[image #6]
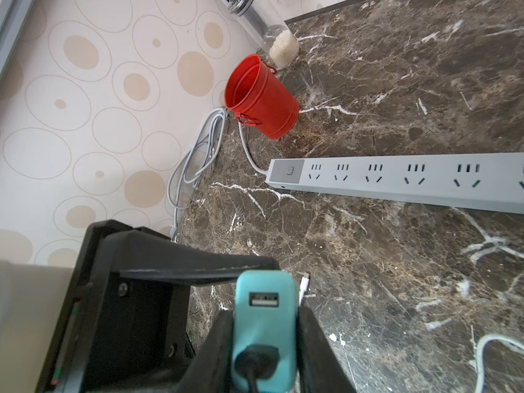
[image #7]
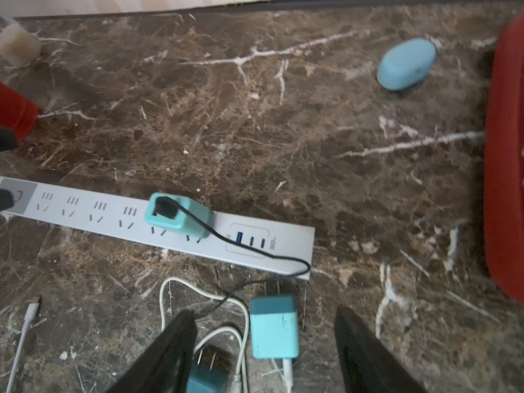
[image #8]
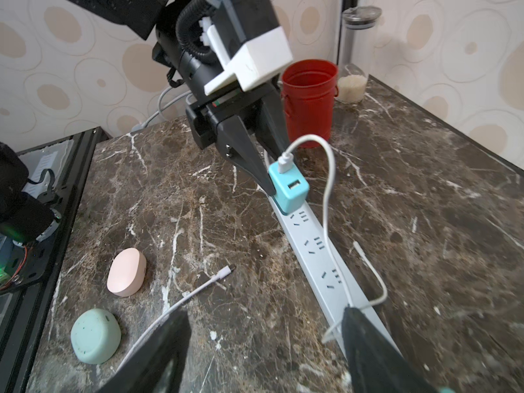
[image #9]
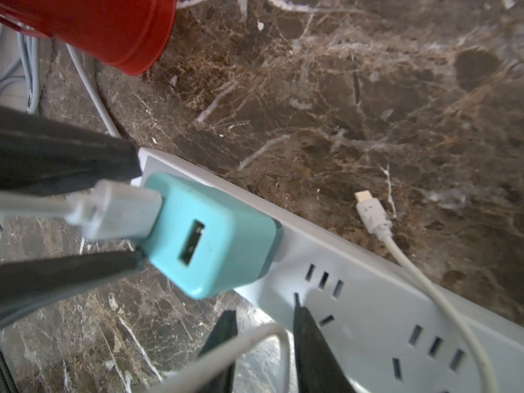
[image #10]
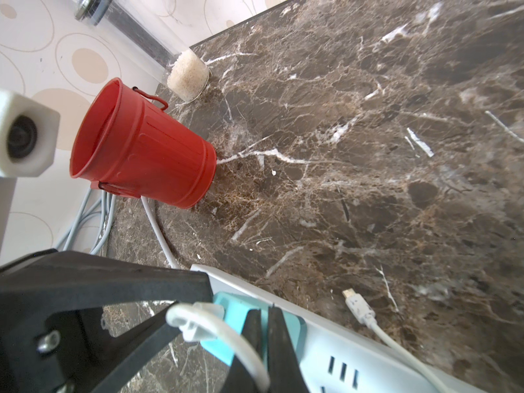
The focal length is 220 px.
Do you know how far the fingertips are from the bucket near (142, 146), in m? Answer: 0.18 meters
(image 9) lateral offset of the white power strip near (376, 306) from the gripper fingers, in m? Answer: 0.04 meters to the right
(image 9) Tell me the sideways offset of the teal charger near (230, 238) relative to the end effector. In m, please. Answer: 0.01 meters to the left
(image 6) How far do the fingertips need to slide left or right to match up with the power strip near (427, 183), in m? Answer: 0.17 meters to the right
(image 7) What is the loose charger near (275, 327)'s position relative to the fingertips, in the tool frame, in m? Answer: 0.01 meters to the right, 0.09 meters down and 0.06 meters forward
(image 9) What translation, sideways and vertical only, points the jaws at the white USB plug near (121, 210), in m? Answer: 0.04 meters to the left and 0.06 meters up
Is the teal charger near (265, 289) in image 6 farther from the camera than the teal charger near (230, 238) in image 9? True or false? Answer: true
